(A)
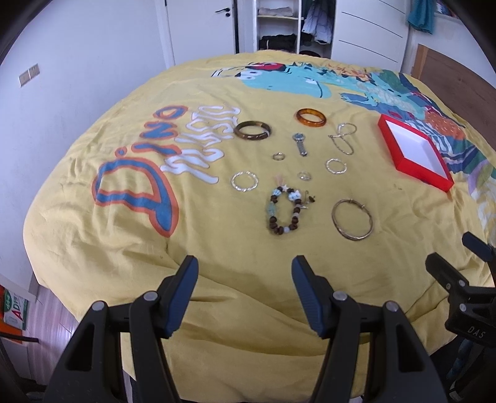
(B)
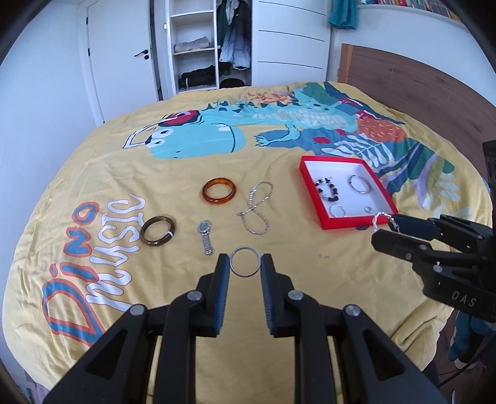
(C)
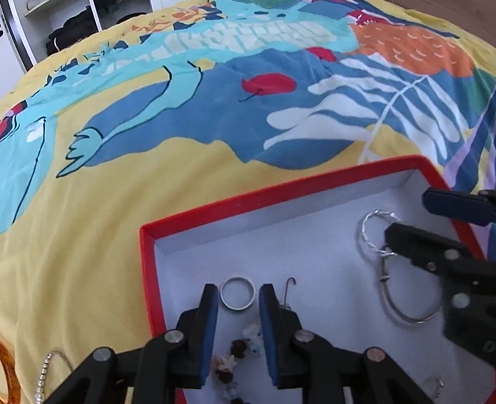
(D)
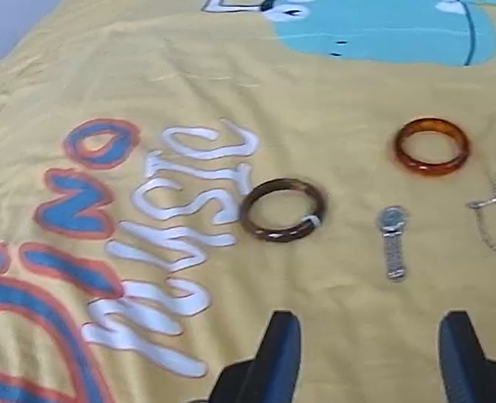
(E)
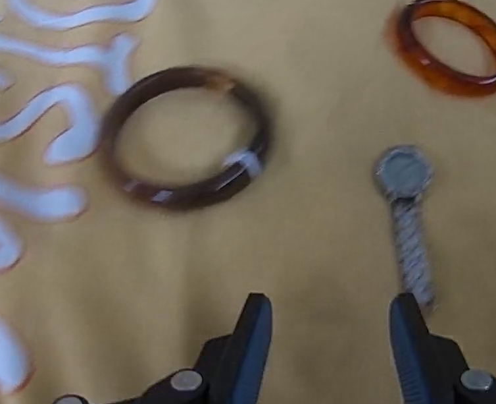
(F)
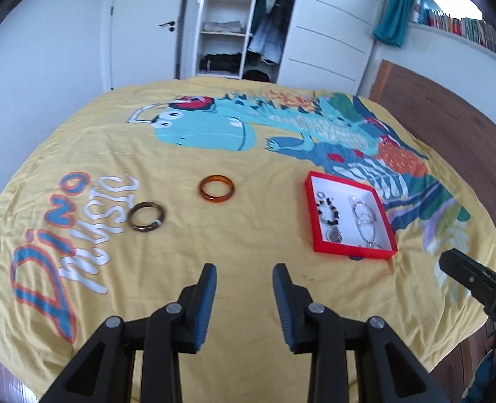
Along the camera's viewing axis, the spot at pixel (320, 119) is 0.849 meters out.
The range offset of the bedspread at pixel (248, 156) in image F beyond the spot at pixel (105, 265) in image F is 0.273 meters.
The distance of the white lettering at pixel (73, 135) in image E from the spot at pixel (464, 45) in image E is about 0.217 meters.
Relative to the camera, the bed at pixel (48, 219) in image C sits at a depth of 0.160 meters.
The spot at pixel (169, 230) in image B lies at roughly 0.354 meters from the camera.
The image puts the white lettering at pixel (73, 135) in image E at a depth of 0.169 meters.
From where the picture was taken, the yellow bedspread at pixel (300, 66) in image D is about 0.578 meters away.
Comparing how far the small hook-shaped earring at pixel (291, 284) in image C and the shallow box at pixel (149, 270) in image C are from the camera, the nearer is the shallow box.
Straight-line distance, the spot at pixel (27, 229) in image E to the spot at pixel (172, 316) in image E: 0.069 meters.
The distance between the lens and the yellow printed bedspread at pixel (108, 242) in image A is 0.224 meters.
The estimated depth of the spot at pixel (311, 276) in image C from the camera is 0.135 meters.
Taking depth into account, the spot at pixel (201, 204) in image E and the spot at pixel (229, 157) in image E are 0.023 meters apart.
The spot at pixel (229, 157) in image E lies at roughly 0.167 meters from the camera.
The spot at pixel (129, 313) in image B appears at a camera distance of 0.061 meters.
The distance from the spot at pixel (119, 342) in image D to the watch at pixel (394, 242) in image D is 0.238 meters.
